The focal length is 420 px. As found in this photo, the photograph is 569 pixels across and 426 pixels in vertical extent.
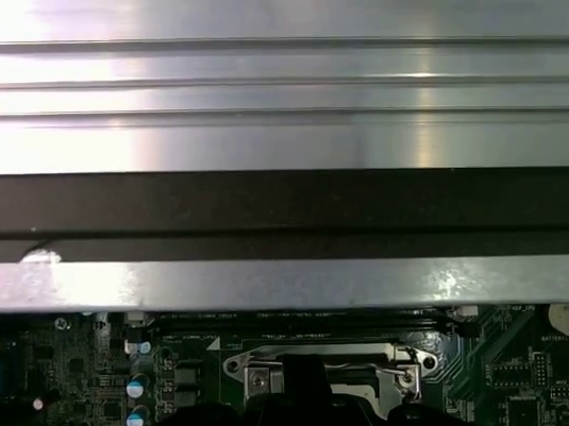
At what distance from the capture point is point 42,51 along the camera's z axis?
0.748ft

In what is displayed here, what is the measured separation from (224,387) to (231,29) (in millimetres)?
187

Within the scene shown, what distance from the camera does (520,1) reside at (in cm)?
23.4

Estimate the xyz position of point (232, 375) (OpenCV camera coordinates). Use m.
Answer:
(-0.025, 0.078, 0.201)

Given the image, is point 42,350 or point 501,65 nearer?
point 42,350

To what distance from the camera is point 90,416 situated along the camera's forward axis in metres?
0.199

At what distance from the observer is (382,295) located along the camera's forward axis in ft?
0.185

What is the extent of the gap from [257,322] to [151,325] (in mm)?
49

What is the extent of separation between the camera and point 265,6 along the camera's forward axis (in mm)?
231

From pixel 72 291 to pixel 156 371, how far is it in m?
0.163

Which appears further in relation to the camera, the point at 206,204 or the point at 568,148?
the point at 568,148

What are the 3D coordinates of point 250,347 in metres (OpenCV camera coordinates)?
(-0.016, 0.065, 0.202)

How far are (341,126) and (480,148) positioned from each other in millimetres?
78

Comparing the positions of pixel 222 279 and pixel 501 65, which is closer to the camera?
pixel 222 279

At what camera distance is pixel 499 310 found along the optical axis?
8.10 inches

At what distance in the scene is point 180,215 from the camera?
0.055 meters

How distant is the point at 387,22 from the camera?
23.2 cm

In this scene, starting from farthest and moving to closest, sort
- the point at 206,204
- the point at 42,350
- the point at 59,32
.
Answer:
the point at 59,32 → the point at 42,350 → the point at 206,204

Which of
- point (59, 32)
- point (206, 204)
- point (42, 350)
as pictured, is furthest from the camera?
point (59, 32)

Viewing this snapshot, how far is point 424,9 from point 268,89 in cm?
9.9

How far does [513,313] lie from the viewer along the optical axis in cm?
20.6

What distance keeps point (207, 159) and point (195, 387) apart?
11.6cm

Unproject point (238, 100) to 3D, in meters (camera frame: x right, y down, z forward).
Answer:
(-0.025, -0.062, 0.229)
